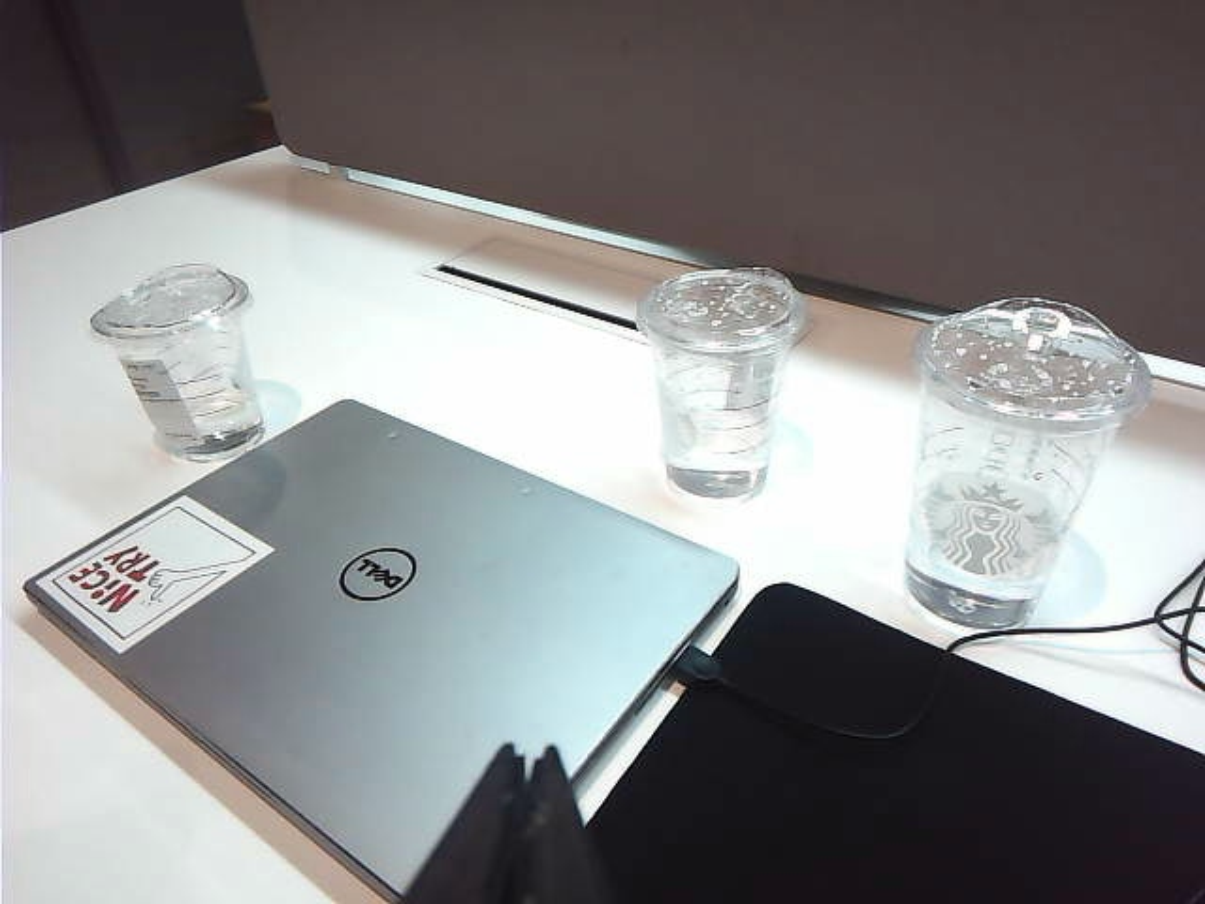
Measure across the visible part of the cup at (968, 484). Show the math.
True span ≈ 16.1 cm
Edges: (911, 592), (1066, 305)
Span in pixels = √((1066 − 911)² + (592 − 305)²) = 326 px
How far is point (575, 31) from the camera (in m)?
0.77
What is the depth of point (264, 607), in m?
0.45
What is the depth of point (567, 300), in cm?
78.8
